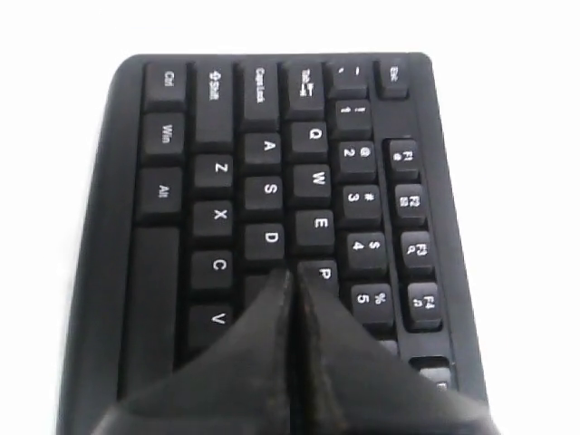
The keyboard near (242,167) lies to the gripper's left.
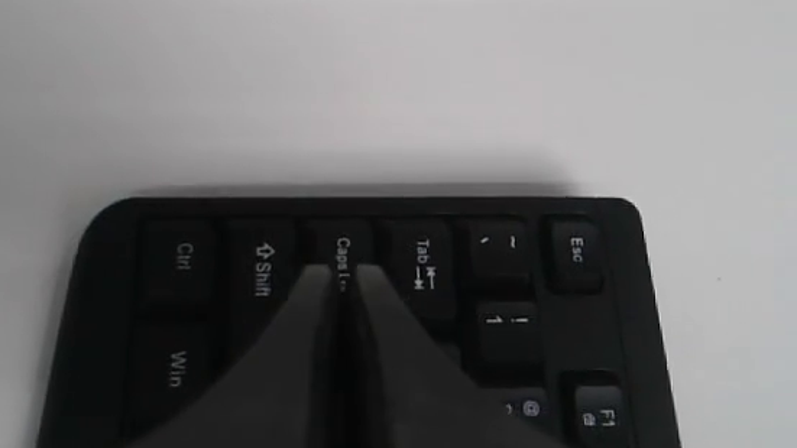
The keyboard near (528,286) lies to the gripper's right.
